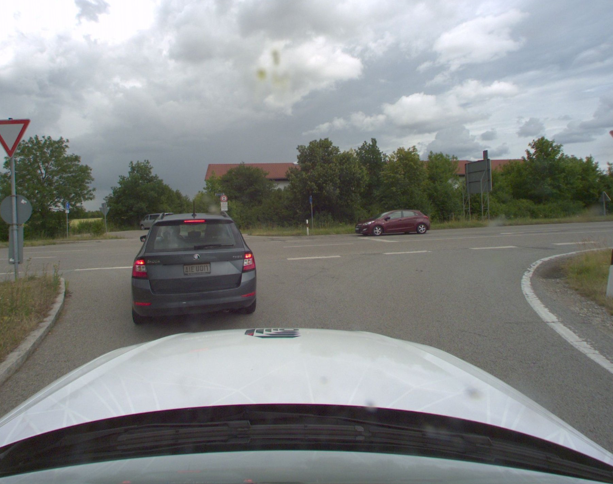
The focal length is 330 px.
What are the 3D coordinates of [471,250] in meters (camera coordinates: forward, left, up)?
(10.76, -4.91, -0.21)

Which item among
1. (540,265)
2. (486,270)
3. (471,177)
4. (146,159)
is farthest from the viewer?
(146,159)

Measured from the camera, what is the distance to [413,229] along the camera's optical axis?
63.9 ft

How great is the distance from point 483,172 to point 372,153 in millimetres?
14024

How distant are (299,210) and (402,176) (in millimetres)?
10375

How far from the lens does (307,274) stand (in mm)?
7656

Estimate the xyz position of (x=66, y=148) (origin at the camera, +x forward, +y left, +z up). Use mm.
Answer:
(25796, 20824, 7926)

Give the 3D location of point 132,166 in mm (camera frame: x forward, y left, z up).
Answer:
(40370, 23023, 9754)

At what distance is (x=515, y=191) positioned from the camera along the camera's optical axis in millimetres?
40630

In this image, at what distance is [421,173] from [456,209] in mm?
4497

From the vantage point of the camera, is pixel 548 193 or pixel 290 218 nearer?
pixel 290 218

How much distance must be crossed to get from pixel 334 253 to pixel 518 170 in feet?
115

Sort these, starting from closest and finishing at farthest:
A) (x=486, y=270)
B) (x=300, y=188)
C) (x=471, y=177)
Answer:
(x=486, y=270) → (x=471, y=177) → (x=300, y=188)

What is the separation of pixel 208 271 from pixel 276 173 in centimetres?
4643

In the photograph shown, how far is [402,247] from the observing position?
39.5 ft

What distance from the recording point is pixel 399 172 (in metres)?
32.1

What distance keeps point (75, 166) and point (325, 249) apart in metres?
25.9

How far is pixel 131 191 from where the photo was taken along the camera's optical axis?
3976 cm

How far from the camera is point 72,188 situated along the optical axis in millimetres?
28886

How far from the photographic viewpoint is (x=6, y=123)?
5583 millimetres

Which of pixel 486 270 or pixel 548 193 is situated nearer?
pixel 486 270

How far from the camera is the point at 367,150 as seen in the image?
39555mm
